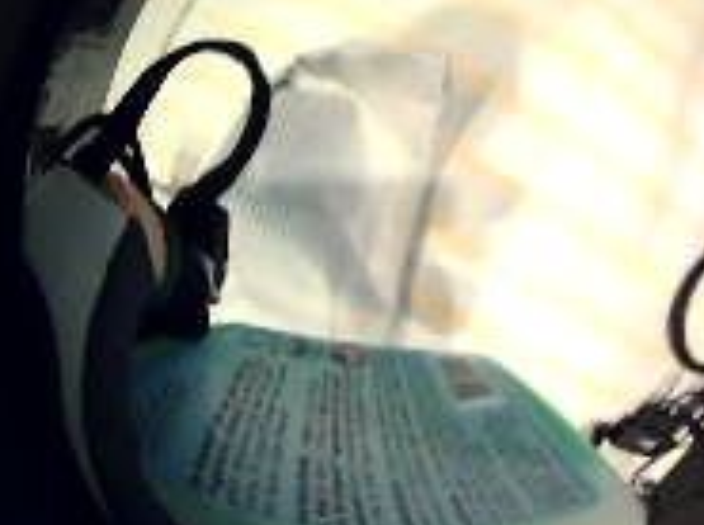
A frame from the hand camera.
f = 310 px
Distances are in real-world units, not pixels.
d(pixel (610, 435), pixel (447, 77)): 39.6 centimetres
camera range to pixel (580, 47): 15.3 centimetres
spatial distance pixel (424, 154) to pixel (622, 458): 41.5 centimetres
